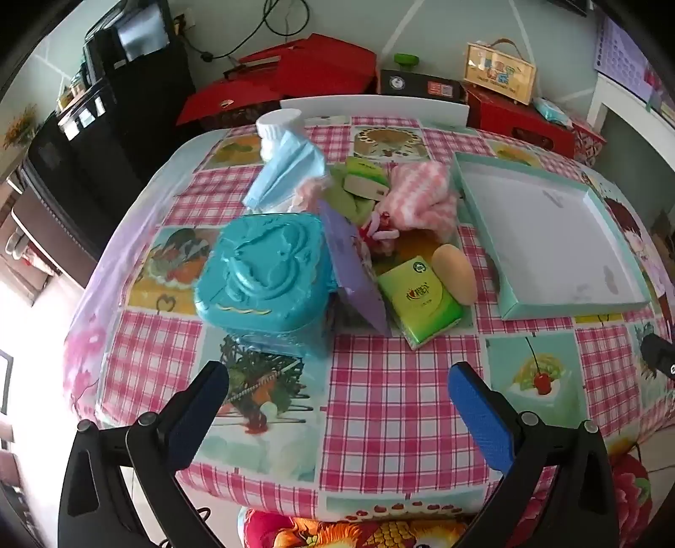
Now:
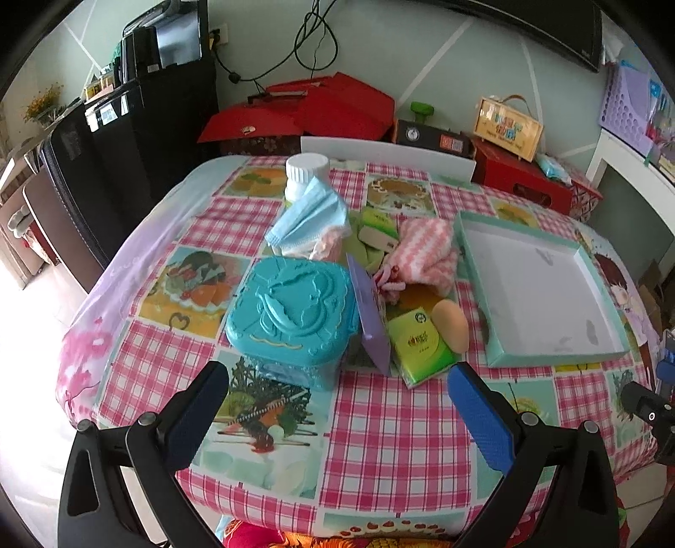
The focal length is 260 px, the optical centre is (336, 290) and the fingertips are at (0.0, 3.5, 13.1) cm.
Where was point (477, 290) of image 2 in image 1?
[483, 235]
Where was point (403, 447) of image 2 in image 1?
[410, 417]
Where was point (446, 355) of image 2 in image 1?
[452, 308]
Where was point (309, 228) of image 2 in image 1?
[288, 184]
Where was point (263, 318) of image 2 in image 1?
[229, 284]
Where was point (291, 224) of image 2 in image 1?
[267, 182]
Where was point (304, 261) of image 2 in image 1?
[275, 216]
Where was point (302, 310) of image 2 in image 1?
[270, 268]
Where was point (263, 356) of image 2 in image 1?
[234, 326]
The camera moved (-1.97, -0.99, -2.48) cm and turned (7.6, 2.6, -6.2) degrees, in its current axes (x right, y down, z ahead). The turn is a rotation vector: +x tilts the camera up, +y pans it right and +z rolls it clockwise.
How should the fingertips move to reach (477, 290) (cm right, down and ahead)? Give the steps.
Match in image 1: (483, 235)
Lens distortion: too large to triangulate
Estimated depth: about 26.0 cm
Right of the camera: about 15.8 cm
Down from the camera: about 0.0 cm
Offset = (right, down, depth) - fingertips = (15.8, 0.0, 26.0) - (0.0, 3.5, 13.1) = (15.8, -3.5, 12.9) cm
Would the fingertips close on that exact spot? no
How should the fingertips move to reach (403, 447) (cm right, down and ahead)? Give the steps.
Match in image 1: (410, 417)
Lens distortion: too large to triangulate
Estimated depth: about 17.7 cm
Right of the camera: about 5.4 cm
Down from the camera: about 12.7 cm
Offset = (right, down, depth) - fingertips = (5.4, 12.7, 17.7) - (0.0, 3.5, 13.1) = (5.4, 9.2, 4.6) cm
Would the fingertips close on that exact spot? no
